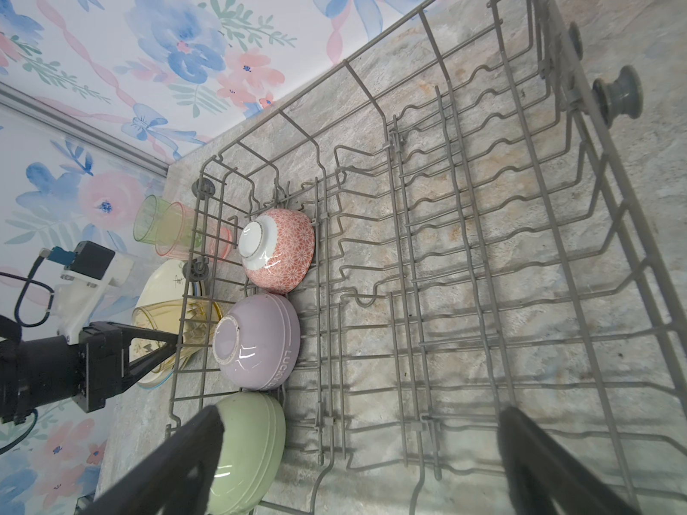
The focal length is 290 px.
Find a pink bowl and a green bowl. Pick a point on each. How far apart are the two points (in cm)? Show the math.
Pink bowl: at (257, 331), depth ≈ 32.7 cm
Green bowl: at (251, 413), depth ≈ 31.2 cm
Offset across the image ≈ 7.9 cm
Depth offset = 32.7 − 31.2 = 1.5 cm
Distance = √(offset across the image² + depth offset²) = √(7.9² + 1.5²) = 8.0 cm
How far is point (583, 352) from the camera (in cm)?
21.7
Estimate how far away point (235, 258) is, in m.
0.495
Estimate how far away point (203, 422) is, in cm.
8.3
